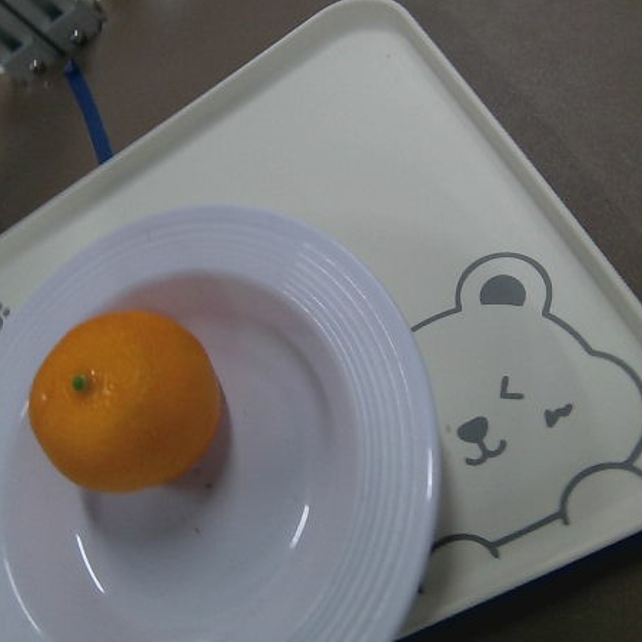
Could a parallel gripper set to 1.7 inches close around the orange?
no

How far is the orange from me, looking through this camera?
approximately 8.9 inches

